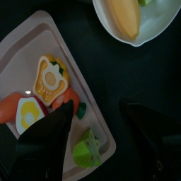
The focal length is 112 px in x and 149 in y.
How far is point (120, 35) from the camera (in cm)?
13.8
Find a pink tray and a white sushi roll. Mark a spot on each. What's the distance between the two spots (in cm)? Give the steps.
Pink tray: at (75, 74), depth ≈ 17.7 cm
White sushi roll: at (28, 114), depth ≈ 17.1 cm
Difference across the image ≈ 8.6 cm
Depth difference = 17.7 - 17.1 = 0.6 cm
Total distance = √(difference across the image² + depth difference²) = √(8.6² + 0.6²) = 8.6 cm
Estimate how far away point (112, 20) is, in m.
0.137
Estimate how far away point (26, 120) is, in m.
0.172
